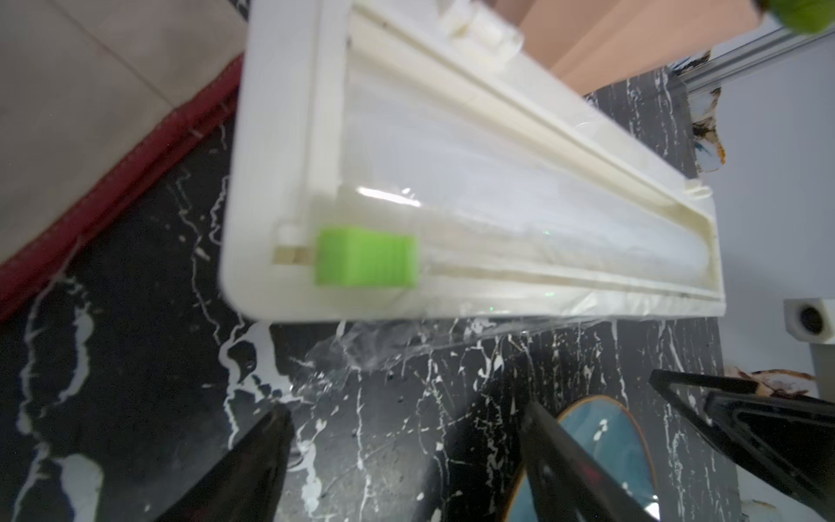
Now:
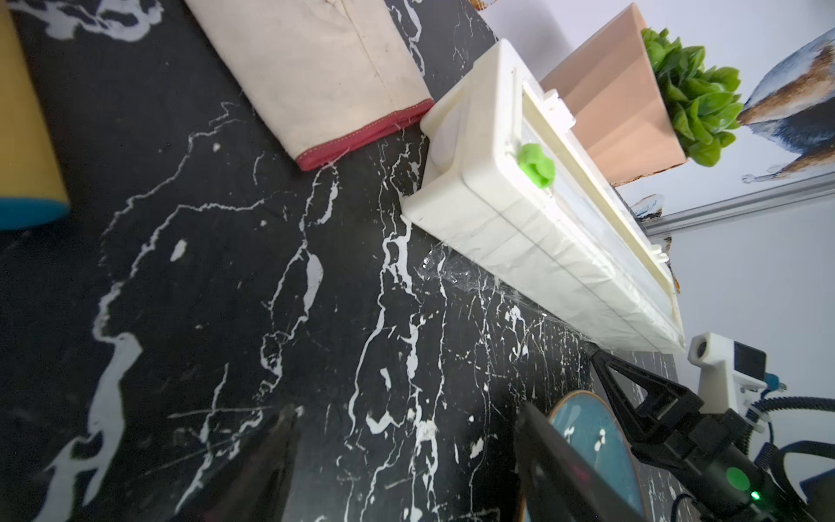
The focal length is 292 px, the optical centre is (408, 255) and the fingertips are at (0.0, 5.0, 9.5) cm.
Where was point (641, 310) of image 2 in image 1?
[654, 314]
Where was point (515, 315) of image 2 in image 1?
[480, 325]
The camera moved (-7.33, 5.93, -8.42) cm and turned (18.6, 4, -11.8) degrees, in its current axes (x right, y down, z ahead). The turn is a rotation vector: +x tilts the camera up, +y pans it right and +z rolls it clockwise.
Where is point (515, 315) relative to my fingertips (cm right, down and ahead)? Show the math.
Match in image 1: (480, 325)
Lens distortion: small
Corrected for the turn = (480, 325) rotated by (-18.6, -4, 11.8) degrees = (439, 449)
Disparity in y = 449 − 315 = 134 px
Pixels from centre = 449 − 255 = 194 px
Depth = (focal length × move down − pixels from centre × move ahead) / disparity = (292 × 5.93 − 194 × (-8.42)) / 134 = (1731.56 − (-1633.48)) / 134 = 3365.04 / 134 = 25.1 cm
Right of the camera ≈ 9.2 cm
Down from the camera ≈ 4.8 cm
From the fingertips = (right, down, depth) − fingertips = (9.2, 4.8, 25.1) − (0.0, 5.0, 9.5) = (9.2, -0.2, 15.6) cm
Between the fingers? no
